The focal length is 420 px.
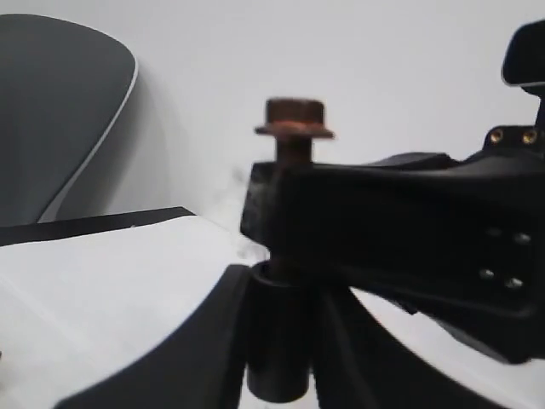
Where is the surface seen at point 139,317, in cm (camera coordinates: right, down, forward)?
(-13.9, 13.6, 43.8)

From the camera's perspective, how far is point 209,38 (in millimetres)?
726

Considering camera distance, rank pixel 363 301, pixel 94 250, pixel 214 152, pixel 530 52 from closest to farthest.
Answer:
pixel 530 52 < pixel 94 250 < pixel 363 301 < pixel 214 152

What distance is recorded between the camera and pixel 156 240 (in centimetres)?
62.0

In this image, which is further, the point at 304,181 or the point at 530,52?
the point at 530,52

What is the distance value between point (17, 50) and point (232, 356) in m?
1.00

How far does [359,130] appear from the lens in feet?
2.00

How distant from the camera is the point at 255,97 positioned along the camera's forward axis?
69.4 centimetres

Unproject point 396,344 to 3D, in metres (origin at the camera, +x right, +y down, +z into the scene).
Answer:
(0.023, 0.030, 0.079)

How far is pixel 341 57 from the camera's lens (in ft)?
2.01

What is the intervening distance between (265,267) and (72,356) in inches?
12.76

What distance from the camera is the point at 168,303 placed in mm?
477

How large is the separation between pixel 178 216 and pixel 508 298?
684mm

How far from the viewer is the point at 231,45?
706mm

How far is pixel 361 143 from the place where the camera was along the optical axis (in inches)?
24.01

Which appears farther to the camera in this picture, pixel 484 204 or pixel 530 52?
pixel 530 52

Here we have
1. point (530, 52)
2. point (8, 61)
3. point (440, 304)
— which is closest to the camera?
point (440, 304)

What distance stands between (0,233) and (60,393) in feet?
0.90

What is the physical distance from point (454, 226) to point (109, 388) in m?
0.08

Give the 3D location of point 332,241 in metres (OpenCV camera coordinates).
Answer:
(0.013, 0.012, 0.094)

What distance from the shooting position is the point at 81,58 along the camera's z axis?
818mm

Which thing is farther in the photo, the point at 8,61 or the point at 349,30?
the point at 8,61

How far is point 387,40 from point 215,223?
0.42 m
